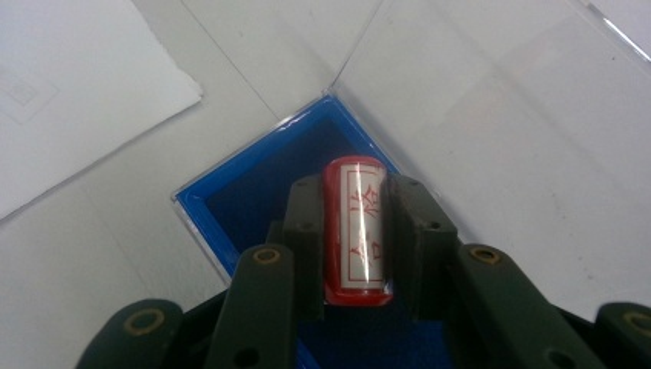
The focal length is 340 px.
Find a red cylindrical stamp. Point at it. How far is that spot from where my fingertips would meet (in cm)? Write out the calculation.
Where the fingertips would meet: at (351, 203), depth ≈ 11.2 cm
Red cylindrical stamp: at (355, 172), depth ≈ 9.5 cm
Ahead = object depth - fingertip depth = 9.5 - 11.2 = -1.7 cm
Right of the fingertips ≈ 0.0 cm
Down from the fingertips ≈ -1.0 cm
Total distance = sqrt(ahead^2 + right^2 + down^2) = sqrt((-1.7)^2 + 0.0^2 + (-1.0)^2) = 2.0 cm
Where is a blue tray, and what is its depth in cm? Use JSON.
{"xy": [234, 200], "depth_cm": 13.8}
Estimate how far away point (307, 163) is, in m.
0.145
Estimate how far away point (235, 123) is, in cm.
16.4
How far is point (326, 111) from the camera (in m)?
0.151
